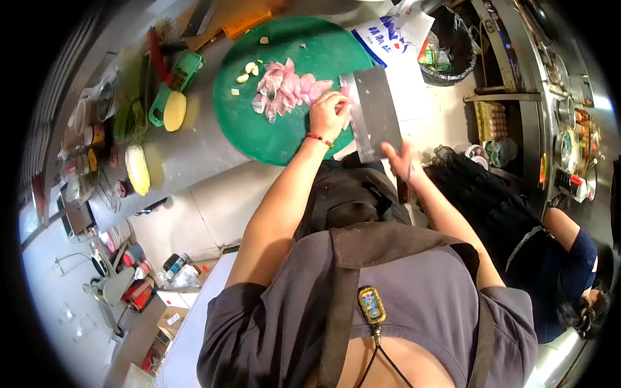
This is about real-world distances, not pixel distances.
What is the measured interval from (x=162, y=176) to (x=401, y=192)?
77.4 centimetres

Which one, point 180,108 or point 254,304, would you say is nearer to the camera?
point 254,304

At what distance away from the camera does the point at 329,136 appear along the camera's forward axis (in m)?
0.390

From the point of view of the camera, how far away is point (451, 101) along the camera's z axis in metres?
1.248

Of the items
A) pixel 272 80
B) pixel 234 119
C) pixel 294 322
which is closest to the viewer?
pixel 294 322

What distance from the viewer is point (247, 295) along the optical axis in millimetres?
194

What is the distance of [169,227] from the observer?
5.049ft

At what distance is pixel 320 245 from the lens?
214mm

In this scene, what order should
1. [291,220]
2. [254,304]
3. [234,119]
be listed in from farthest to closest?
[234,119] > [291,220] > [254,304]

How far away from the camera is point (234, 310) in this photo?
0.180 metres

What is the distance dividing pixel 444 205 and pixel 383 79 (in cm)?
30.5

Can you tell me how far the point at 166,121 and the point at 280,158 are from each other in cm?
38.7

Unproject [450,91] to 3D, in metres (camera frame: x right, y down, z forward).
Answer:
(1.043, -0.932, 1.202)

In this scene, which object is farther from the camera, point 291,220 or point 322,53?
point 322,53

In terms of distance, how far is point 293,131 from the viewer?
1.502 feet

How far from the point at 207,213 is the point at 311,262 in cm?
163.8

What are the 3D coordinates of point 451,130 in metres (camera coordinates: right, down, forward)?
(1.095, -0.631, 1.364)

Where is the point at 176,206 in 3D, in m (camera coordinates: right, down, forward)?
(-1.351, 0.013, 1.472)

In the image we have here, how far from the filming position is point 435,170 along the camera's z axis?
113.0 centimetres

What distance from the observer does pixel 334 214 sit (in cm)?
43.8

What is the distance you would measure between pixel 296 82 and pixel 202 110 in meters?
0.307

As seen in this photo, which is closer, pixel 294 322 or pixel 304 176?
pixel 294 322

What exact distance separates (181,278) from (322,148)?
6.175 feet
